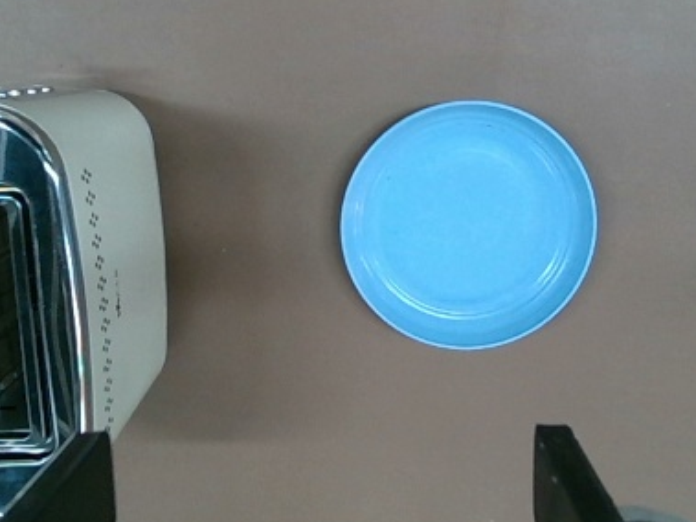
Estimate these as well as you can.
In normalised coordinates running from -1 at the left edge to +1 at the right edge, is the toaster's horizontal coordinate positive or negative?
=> negative
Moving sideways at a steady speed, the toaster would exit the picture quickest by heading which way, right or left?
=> left
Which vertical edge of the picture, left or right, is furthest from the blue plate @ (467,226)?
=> left
